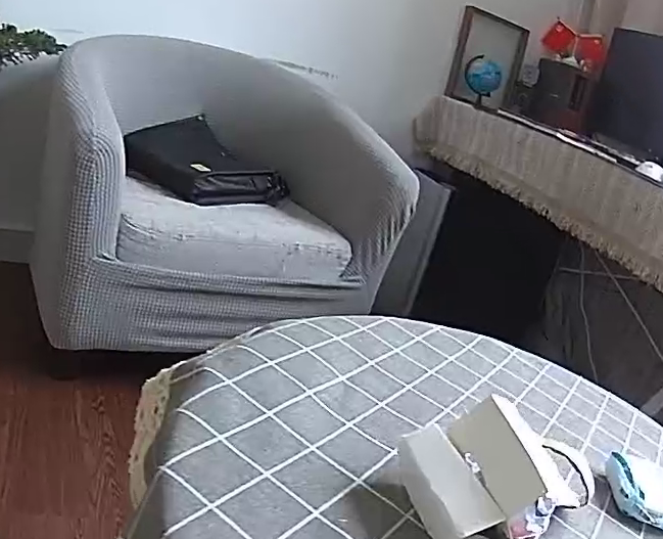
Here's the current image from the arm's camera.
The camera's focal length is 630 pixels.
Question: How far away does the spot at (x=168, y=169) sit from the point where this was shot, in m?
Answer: 1.3

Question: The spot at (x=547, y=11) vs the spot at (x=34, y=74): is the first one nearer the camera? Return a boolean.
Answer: false

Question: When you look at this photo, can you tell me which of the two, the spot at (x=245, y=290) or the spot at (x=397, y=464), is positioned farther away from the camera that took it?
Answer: spot at (x=245, y=290)

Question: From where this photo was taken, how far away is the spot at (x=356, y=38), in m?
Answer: 1.7

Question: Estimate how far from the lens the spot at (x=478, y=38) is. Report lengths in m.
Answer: 1.8

